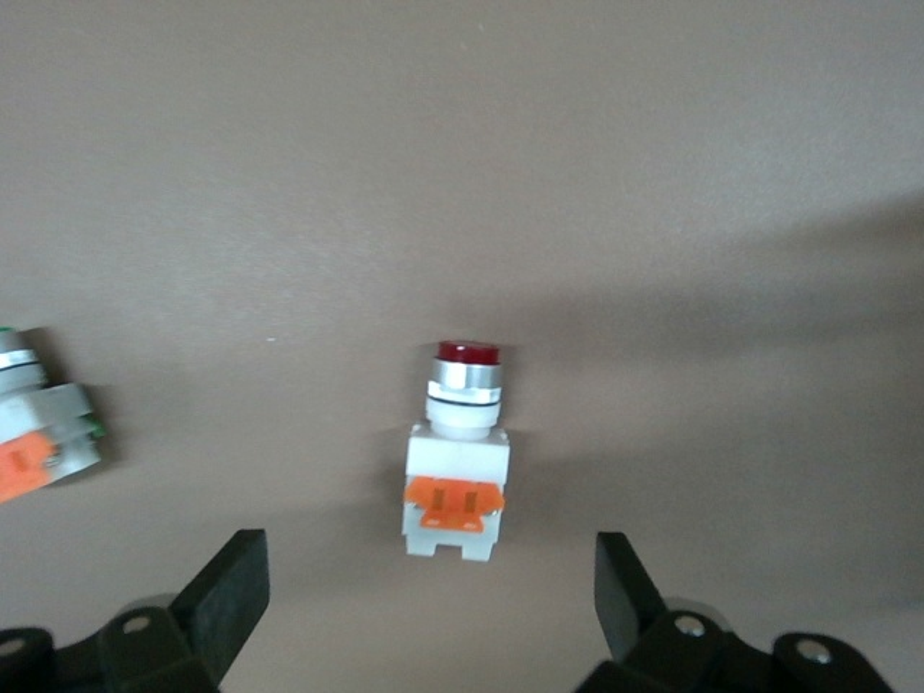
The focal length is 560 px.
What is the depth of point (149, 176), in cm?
22.1
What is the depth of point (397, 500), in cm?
23.6
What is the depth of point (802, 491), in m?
0.235
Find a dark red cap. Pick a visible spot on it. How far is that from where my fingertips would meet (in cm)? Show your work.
Where the fingertips would meet: at (431, 564), depth ≈ 16.4 cm
Dark red cap: at (456, 350), depth ≈ 20.6 cm
Forward = object depth − fingertip depth = 20.6 − 16.4 = 4.2 cm
Right of the fingertips ≈ 0.7 cm
Down from the fingertips ≈ -6.3 cm
Distance = √(forward² + right² + down²) = √(4.2² + 0.7² + (-6.3)²) = 7.6 cm
